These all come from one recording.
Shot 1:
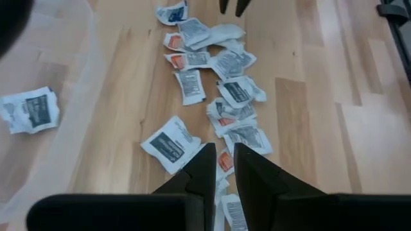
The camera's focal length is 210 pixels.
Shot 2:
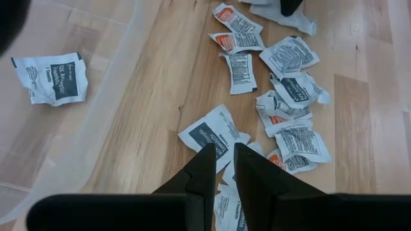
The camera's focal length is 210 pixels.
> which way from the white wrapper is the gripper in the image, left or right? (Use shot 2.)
right
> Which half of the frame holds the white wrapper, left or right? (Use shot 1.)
left
